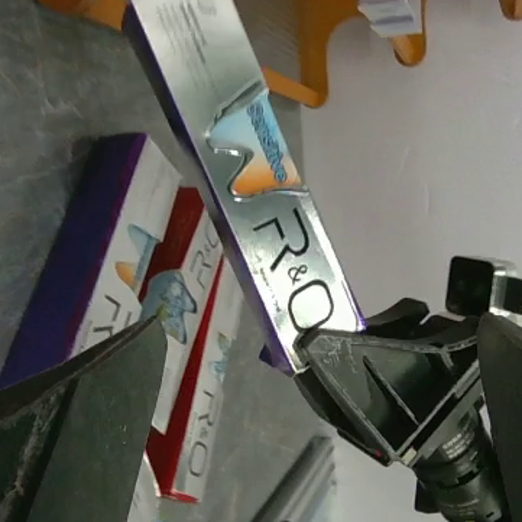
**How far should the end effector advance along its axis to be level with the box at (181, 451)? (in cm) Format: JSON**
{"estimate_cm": 6.8}

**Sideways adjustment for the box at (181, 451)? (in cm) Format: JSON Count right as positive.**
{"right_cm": -10.0}

